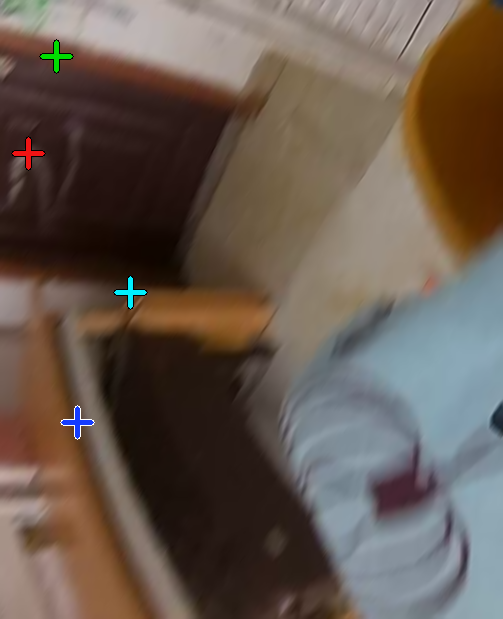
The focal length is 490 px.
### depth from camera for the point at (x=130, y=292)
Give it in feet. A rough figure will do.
6 feet

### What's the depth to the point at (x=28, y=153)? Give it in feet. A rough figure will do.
5 feet

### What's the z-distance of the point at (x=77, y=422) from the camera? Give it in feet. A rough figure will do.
3 feet

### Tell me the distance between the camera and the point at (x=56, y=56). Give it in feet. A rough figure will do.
4 feet

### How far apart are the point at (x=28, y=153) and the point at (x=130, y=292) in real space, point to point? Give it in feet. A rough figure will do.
2 feet

